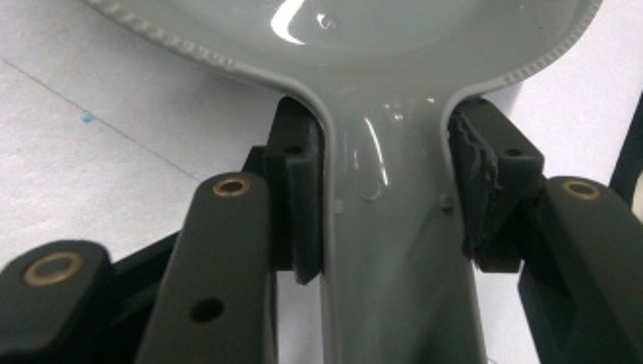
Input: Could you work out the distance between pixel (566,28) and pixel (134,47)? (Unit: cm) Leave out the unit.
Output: 11.6
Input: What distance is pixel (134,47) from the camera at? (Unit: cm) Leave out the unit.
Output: 11.5
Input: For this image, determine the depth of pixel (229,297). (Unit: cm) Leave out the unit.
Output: 5.7
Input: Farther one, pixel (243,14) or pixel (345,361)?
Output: pixel (243,14)
